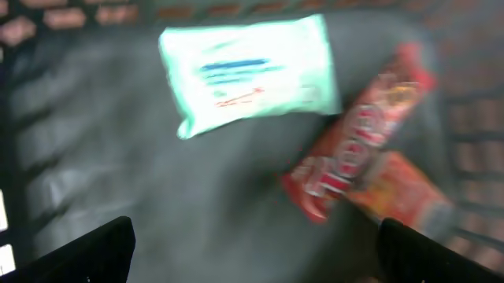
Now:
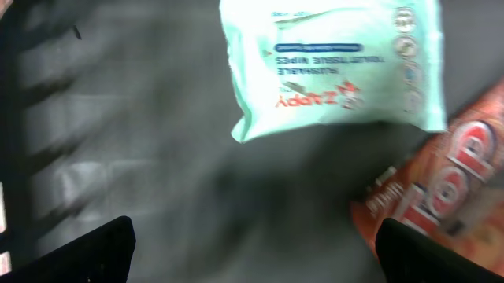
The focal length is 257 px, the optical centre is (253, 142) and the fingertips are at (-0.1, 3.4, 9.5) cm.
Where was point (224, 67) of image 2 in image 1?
[165, 88]
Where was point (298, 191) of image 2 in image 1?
[238, 171]
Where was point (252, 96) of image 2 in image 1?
[191, 103]
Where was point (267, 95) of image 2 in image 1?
[201, 101]
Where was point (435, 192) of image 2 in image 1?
[340, 160]
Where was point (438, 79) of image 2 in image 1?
[330, 77]
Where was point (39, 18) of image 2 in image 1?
[22, 67]
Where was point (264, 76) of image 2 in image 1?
[198, 88]
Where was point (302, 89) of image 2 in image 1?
[223, 95]
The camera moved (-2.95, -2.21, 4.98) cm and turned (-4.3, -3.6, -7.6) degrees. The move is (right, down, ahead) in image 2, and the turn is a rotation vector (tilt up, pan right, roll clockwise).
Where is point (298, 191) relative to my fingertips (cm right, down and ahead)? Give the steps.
In image 1: (238, 171)
Lens distortion: small
Without the rotation = (238, 171) rotated by (4.3, 3.6, 7.6) degrees = (252, 150)
Shift in x = 252 − 298 = -46 px
Pixels from centre = 252 − 253 = -1 px
Depth = (focal length × move right − pixels from centre × move ahead) / shift = (257 × (-2.95) − (-1) × 4.98) / (-46) = (-758.15 − (-4.98)) / (-46) = -753.17 / (-46) = 16.4 cm
Right of the camera = (x − centre x) × depth / focal length = (298 − 253) × 16.4 / 257 = 2.9 cm
Down from the camera = (y − centre y) × depth / focal length = (191 − 142) × 16.4 / 257 = 3.1 cm
From the fingertips = (right, down, depth) − fingertips = (2.9, 3.1, 16.4) − (-0.1, 3.4, 9.5) = (3.0, -0.3, 6.9) cm
If I closed now, would that point be between the fingertips? no
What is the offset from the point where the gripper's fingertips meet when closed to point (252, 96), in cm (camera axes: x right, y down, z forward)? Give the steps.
In image 1: (191, 103)
Lens distortion: small
Without the rotation = (191, 103) rotated by (4.3, 3.6, 7.6) degrees = (214, 77)
Shift in x = 214 − 252 = -38 px
Pixels from centre = 214 − 253 = -39 px
Depth = (focal length × move right − pixels from centre × move ahead) / shift = (257 × (-2.95) − (-39) × 4.98) / (-38) = (-758.15 − (-194.22)) / (-38) = -563.93 / (-38) = 14.8 cm
Right of the camera = (x − centre x) × depth / focal length = (252 − 253) × 14.8 / 257 = -0.1 cm
Down from the camera = (y − centre y) × depth / focal length = (96 − 142) × 14.8 / 257 = -2.6 cm
From the fingertips = (right, down, depth) − fingertips = (-0.1, -2.6, 14.8) − (-0.1, 3.4, 9.5) = (0.0, -6.0, 5.3) cm
If I closed now, would that point be between the fingertips? no
